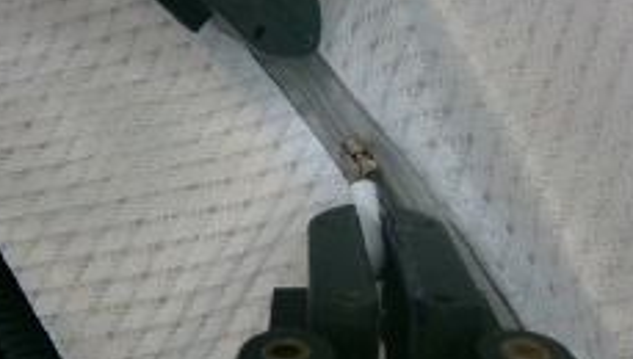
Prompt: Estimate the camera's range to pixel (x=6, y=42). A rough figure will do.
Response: ~15cm

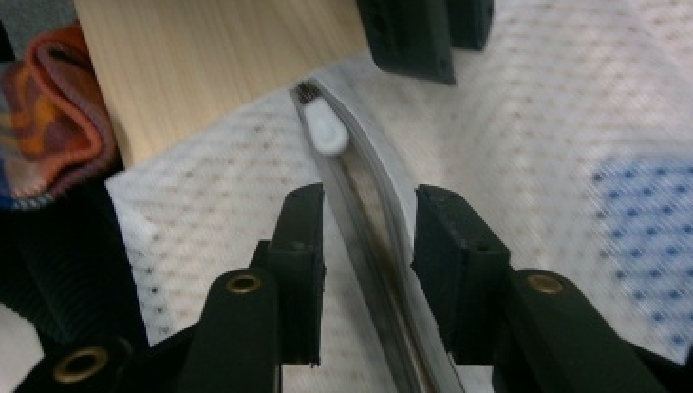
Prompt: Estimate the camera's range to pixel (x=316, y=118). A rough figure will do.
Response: ~14cm

